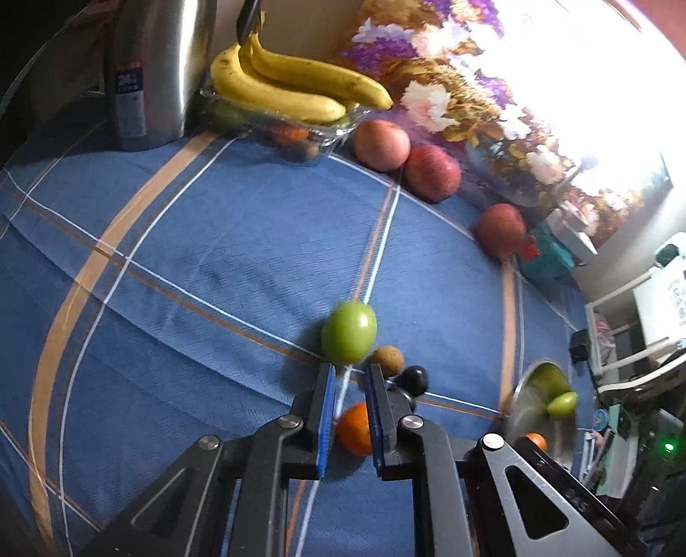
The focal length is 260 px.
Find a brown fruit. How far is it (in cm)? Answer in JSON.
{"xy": [387, 360], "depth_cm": 19.4}
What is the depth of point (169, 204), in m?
0.186
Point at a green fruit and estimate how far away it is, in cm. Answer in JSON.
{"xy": [349, 336], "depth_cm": 17.1}
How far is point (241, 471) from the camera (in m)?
0.064
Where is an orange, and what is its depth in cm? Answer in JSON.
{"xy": [354, 429], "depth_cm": 15.8}
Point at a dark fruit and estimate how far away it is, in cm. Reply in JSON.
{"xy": [413, 380], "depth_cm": 19.8}
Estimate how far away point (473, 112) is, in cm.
26.0
